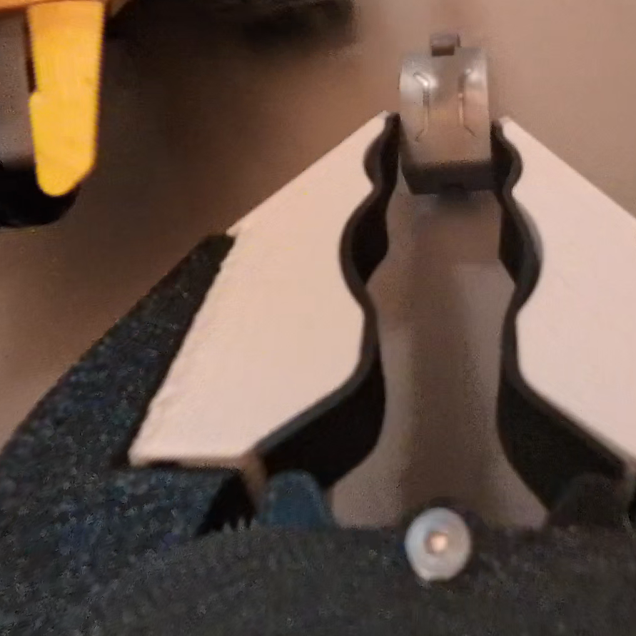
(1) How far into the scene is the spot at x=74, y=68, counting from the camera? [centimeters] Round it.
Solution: 12 cm
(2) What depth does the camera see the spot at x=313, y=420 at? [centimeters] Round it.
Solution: 7 cm
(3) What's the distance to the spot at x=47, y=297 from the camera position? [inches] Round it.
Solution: 8 in
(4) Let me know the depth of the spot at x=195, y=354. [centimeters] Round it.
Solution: 8 cm
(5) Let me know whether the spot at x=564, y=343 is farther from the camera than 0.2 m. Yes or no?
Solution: no
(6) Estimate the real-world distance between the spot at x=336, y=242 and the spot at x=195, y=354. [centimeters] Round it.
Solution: 3 cm
